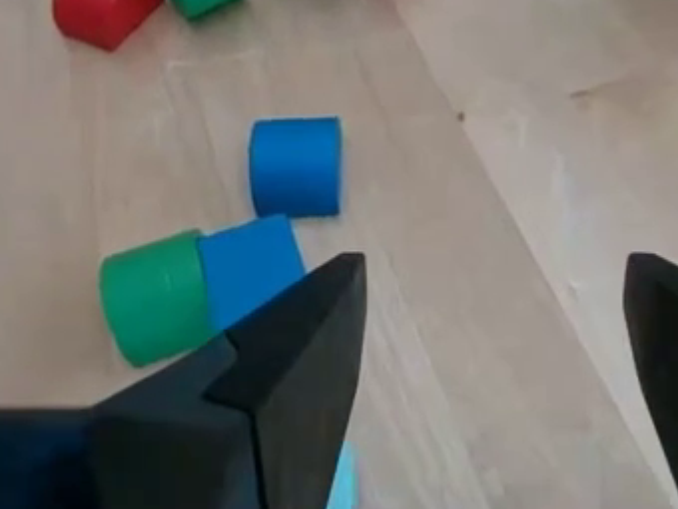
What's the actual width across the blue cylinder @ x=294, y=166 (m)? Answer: Approximately 0.032 meters
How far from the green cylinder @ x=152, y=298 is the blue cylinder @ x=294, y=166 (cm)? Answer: Approximately 6.1 centimeters
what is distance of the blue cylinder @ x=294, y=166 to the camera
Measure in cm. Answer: Approximately 22.3 centimeters
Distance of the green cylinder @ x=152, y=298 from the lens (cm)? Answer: Approximately 19.4 centimeters
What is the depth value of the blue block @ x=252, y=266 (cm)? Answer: Approximately 19.9 centimeters
